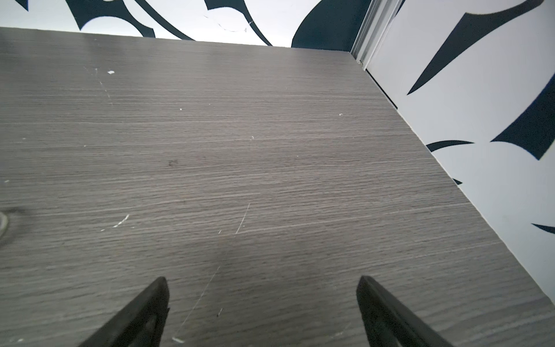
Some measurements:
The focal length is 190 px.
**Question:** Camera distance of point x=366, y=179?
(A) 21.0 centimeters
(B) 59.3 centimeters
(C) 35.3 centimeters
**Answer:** A

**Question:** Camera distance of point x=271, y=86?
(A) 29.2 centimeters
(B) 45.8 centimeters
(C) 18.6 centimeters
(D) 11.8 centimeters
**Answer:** A

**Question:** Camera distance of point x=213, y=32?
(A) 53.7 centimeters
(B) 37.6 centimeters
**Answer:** B

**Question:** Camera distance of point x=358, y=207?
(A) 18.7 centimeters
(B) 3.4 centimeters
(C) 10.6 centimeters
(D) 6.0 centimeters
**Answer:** A

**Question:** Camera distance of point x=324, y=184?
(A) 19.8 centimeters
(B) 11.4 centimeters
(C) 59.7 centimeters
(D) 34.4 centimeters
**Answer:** A

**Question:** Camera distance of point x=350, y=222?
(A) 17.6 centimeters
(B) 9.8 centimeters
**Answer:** A

